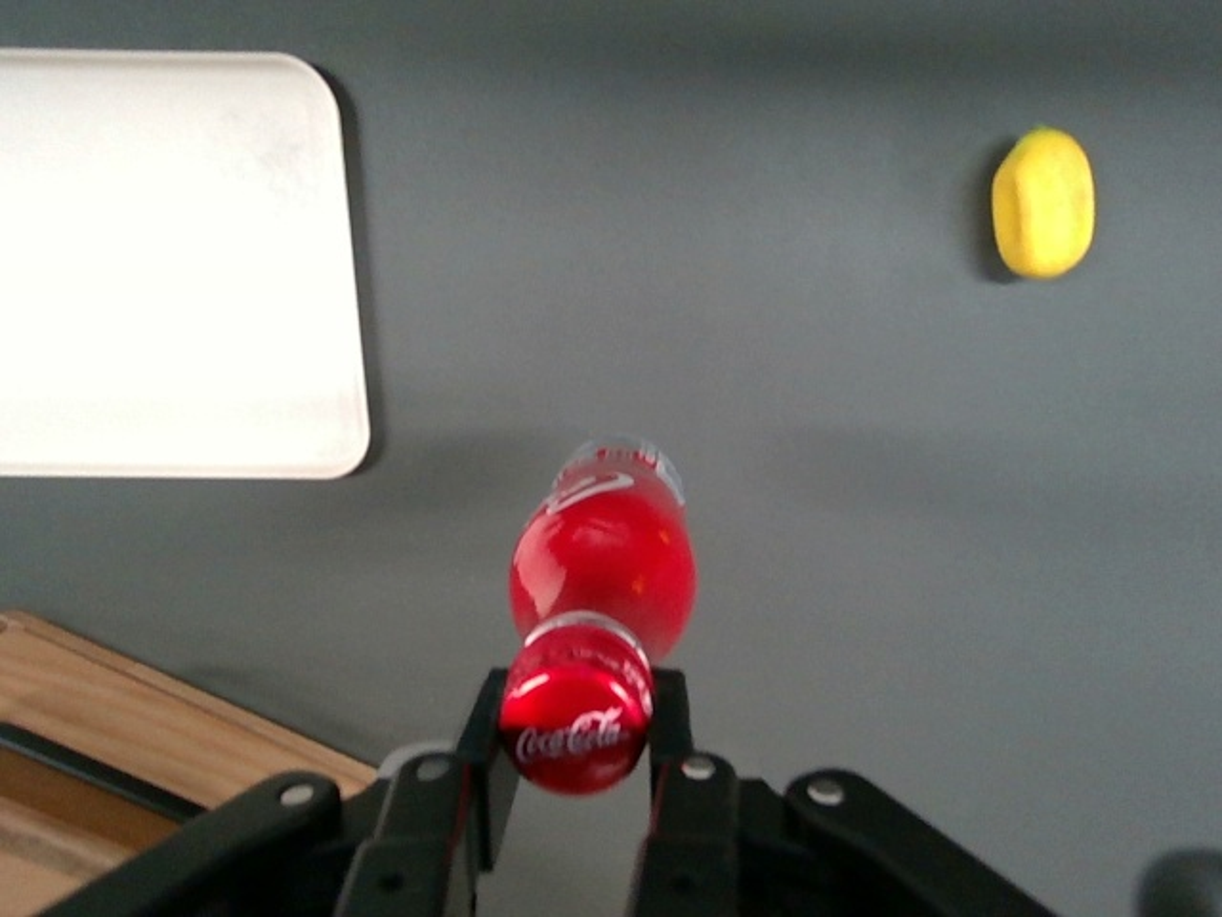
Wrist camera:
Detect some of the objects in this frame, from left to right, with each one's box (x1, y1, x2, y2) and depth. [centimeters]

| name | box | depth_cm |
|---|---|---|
| white tray | [0, 50, 369, 478] | 47.7 |
| brown wooden box | [0, 611, 374, 917] | 40.9 |
| yellow lemon | [991, 126, 1094, 279] | 41.9 |

